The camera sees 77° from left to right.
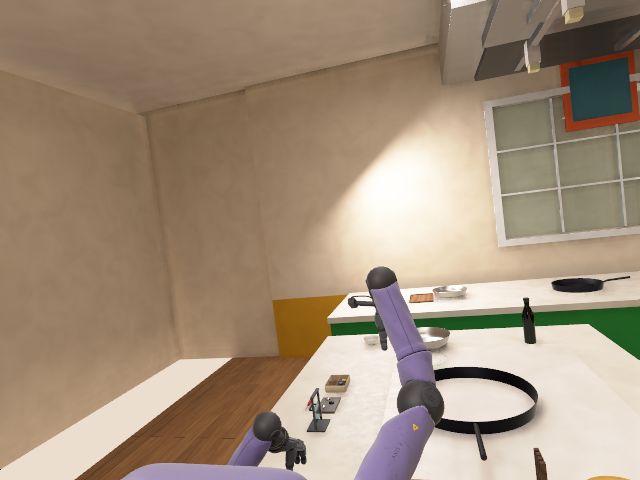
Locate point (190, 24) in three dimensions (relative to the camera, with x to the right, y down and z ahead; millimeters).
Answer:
(-1226, -2041, 3806)

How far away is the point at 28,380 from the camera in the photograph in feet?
13.10

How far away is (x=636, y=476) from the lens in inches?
51.70

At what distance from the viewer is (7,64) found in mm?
4139

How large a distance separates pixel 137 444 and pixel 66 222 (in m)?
2.57

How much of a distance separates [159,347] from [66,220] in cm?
228.2

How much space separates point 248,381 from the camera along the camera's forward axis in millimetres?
5047

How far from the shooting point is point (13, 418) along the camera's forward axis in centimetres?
381.6

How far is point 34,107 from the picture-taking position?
4.38 meters

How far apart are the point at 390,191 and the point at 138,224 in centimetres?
357.7

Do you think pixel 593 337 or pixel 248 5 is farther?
pixel 248 5

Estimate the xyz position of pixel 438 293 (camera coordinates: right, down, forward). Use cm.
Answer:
(124.4, 56.2, 422.0)

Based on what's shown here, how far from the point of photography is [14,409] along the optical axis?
3.83 m

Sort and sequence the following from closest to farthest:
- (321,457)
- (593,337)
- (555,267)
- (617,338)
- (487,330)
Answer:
(321,457)
(593,337)
(487,330)
(617,338)
(555,267)

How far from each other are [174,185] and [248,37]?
273.4cm

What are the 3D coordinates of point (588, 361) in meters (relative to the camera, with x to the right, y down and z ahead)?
(1.509, 0.683, 2.260)

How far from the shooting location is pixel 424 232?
5.15m

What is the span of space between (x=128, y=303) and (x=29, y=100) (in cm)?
264.7

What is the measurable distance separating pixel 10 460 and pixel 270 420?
423.6cm

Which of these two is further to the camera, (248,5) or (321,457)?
(248,5)

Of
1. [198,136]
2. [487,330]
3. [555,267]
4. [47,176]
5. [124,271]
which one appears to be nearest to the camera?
[487,330]

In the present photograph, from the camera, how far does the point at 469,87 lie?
4883 millimetres

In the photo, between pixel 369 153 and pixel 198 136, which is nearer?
pixel 369 153
